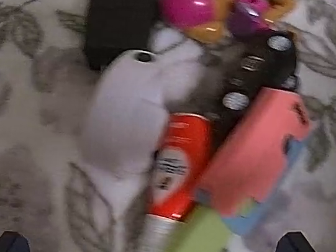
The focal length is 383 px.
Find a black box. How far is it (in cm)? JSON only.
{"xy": [121, 20], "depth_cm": 20.7}
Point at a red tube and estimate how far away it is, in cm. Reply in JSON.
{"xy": [176, 169], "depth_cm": 18.2}
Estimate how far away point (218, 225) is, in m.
0.166
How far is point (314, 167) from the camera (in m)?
0.198
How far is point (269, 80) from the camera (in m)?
0.187
